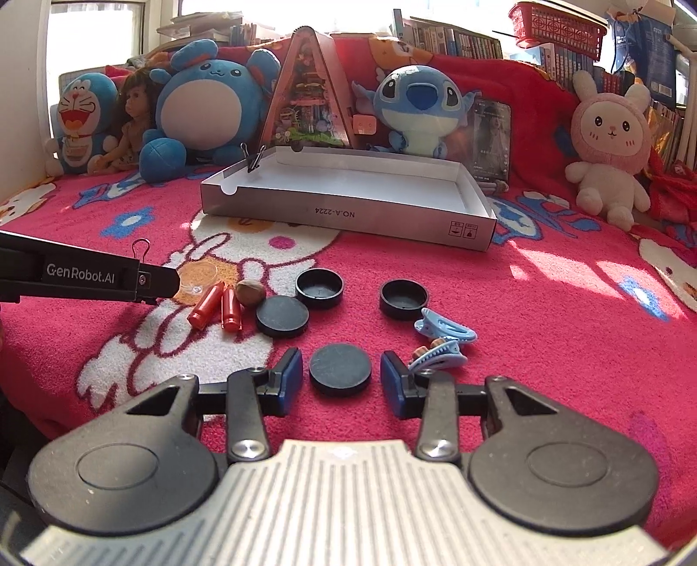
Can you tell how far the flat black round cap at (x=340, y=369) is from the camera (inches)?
The range from the camera to the flat black round cap at (x=340, y=369) is 5.9 inches.
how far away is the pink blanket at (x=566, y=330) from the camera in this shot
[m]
The range from the camera to the pink blanket at (x=566, y=330) is 0.196 meters.
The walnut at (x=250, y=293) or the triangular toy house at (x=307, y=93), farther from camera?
Out of the walnut at (x=250, y=293) and the triangular toy house at (x=307, y=93), the one further from the camera is the triangular toy house.
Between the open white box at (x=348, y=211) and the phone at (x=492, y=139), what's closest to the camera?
Measured from the camera, the closer of the open white box at (x=348, y=211) and the phone at (x=492, y=139) is the open white box.
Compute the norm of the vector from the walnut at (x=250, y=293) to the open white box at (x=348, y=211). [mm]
The walnut at (x=250, y=293) and the open white box at (x=348, y=211) are 136 millimeters apart.
